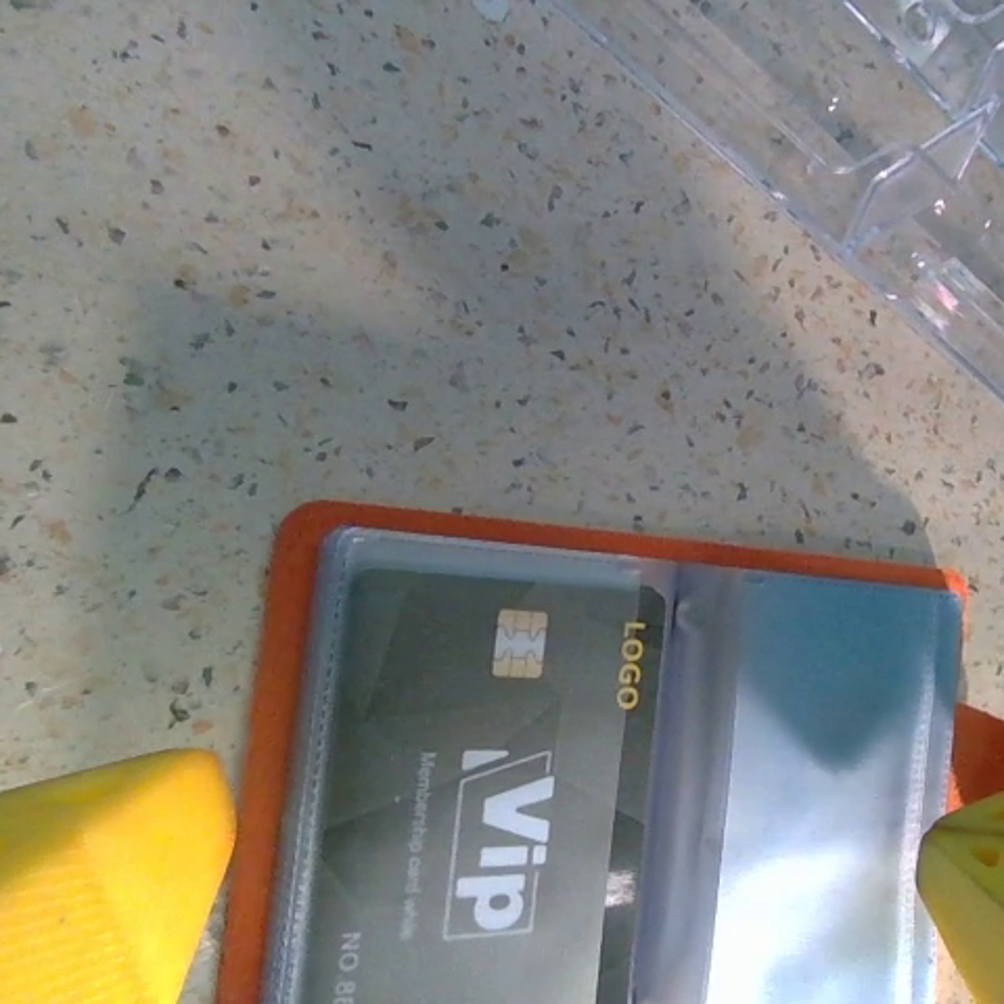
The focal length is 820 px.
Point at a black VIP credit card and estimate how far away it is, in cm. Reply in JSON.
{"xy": [477, 869], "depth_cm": 13.1}
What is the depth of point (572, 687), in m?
0.138
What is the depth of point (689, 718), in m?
0.148
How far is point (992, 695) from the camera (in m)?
0.196
